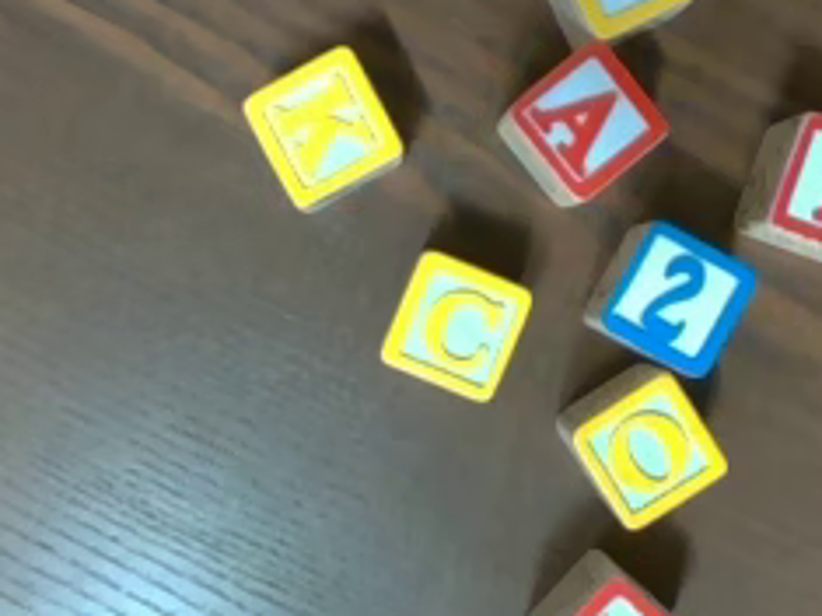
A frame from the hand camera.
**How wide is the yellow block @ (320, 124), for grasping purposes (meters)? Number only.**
0.030

